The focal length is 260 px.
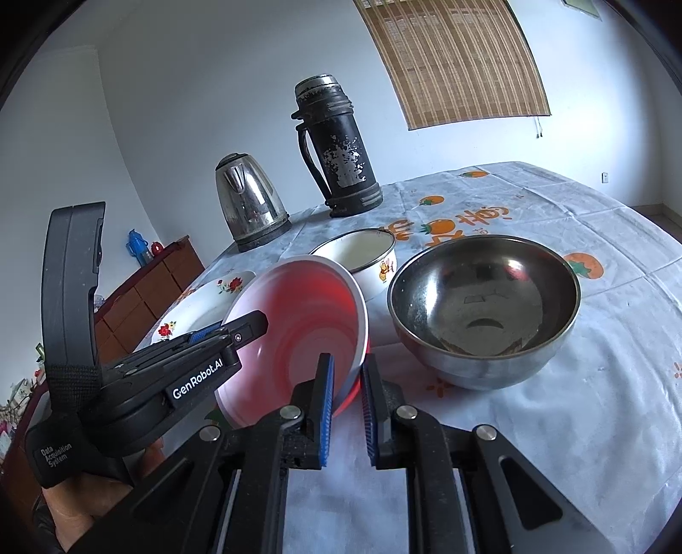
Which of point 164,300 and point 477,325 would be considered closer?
point 477,325

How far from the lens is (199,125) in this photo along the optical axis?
61.79 inches

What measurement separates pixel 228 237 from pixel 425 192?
2038 mm

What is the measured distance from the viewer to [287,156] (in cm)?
169.0

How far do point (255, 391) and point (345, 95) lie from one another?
0.578m

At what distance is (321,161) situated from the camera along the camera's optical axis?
52.9 cm

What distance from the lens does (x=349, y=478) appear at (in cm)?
12.9

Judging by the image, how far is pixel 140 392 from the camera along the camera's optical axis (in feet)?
0.219

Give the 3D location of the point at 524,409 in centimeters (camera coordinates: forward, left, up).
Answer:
(12.3, -11.3, -7.2)

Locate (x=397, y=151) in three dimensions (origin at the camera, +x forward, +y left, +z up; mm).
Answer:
(1586, -373, 979)

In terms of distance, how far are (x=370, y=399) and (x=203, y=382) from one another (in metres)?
0.068

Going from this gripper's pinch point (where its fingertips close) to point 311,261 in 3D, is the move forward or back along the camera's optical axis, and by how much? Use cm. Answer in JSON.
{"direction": "forward", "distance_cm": 3.3}

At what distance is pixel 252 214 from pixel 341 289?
1.747 feet

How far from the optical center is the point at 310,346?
184 millimetres

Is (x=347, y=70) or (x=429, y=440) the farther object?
(x=347, y=70)

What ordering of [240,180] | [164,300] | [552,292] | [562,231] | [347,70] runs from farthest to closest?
[164,300], [347,70], [240,180], [562,231], [552,292]

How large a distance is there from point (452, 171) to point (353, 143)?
0.346 m

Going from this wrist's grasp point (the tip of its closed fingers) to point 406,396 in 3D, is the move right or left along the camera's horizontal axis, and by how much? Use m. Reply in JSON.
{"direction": "right", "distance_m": 0.042}

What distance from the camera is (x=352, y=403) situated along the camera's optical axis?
0.177 metres

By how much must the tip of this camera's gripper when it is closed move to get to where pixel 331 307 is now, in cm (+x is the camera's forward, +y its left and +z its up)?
(4.7, 0.9, 2.7)

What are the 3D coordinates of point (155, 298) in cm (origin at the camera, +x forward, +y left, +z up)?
(175.2, 154.8, -4.1)

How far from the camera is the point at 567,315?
10.6 centimetres

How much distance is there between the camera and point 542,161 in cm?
137.0

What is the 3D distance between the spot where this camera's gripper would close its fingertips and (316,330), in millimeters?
61

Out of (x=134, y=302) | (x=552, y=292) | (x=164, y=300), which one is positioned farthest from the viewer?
(x=164, y=300)

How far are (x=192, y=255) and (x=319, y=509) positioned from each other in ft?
8.631

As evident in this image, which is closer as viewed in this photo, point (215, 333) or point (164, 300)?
point (215, 333)
